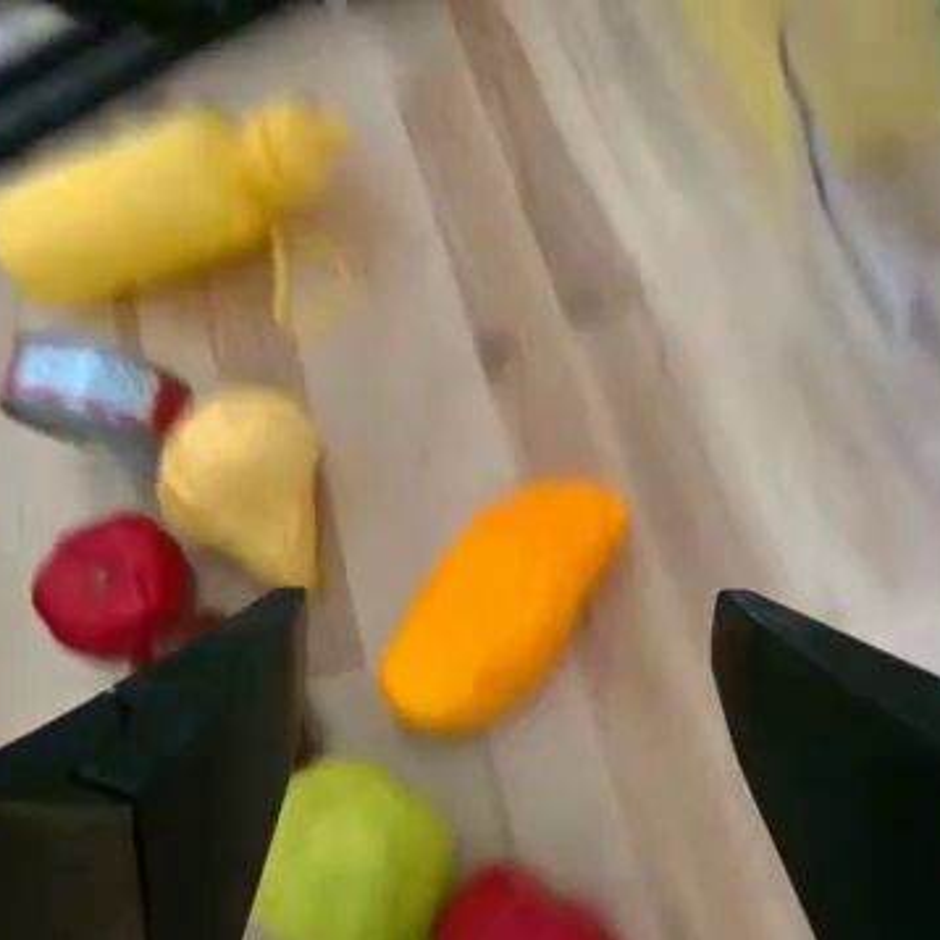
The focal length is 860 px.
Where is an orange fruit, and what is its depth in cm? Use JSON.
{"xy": [505, 602], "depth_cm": 30.8}
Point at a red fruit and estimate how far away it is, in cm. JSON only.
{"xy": [116, 584], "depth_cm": 36.2}
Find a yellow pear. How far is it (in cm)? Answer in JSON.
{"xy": [237, 484], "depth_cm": 35.1}
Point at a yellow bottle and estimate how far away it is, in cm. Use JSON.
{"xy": [140, 203], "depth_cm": 43.0}
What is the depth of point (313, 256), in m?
0.452
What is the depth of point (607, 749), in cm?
32.5
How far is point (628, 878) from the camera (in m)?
0.308
